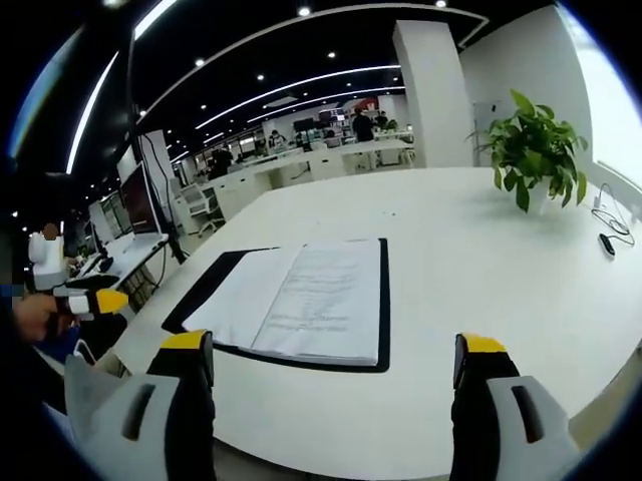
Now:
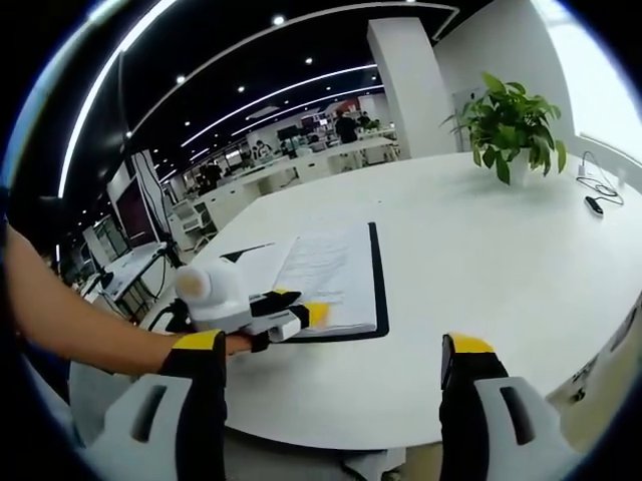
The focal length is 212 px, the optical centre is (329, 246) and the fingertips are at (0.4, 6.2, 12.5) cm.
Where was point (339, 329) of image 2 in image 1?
[340, 359]
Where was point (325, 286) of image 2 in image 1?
[329, 308]
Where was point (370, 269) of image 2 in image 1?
[377, 294]
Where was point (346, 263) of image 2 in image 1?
[353, 283]
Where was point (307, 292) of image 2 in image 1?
[309, 312]
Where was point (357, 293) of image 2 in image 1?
[362, 320]
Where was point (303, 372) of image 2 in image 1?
[300, 397]
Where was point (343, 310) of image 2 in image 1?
[345, 338]
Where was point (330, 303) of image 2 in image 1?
[333, 328]
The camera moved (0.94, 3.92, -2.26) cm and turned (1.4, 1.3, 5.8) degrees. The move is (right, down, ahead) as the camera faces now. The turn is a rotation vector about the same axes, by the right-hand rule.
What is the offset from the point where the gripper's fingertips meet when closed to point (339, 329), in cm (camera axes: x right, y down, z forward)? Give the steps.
Match in image 1: (340, 359)
Lens distortion: too large to triangulate
Depth by eye: about 25.9 cm
Right of the camera: about 1.3 cm
Down from the camera: about 10.7 cm
Offset = (right, down, depth) - fingertips = (1.3, 10.7, 25.9) - (0.4, 6.2, 12.5) = (0.9, 4.5, 13.4) cm
Between the fingers? no
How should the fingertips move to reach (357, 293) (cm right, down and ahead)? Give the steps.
Match in image 1: (362, 320)
Lens distortion: too large to triangulate
Depth by eye: about 30.4 cm
Right of the camera: about 4.1 cm
Down from the camera: about 6.9 cm
Offset = (right, down, depth) - fingertips = (4.1, 6.9, 30.4) - (0.4, 6.2, 12.5) = (3.7, 0.7, 17.9) cm
Between the fingers? no
